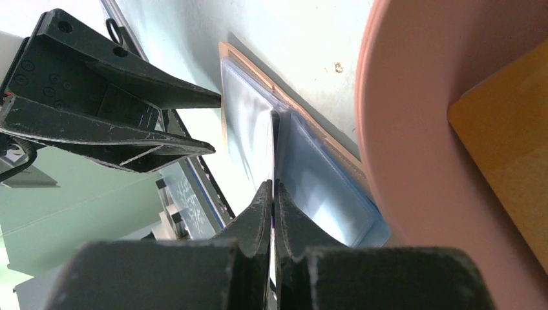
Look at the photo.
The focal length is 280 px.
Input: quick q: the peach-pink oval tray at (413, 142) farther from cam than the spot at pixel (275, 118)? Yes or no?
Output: no
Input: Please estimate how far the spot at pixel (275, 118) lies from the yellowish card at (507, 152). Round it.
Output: ~0.10 m
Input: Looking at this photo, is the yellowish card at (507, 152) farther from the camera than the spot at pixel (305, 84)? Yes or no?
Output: no
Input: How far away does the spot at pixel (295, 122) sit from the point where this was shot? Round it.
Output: ~0.14 m
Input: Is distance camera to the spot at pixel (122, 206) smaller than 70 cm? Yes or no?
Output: no
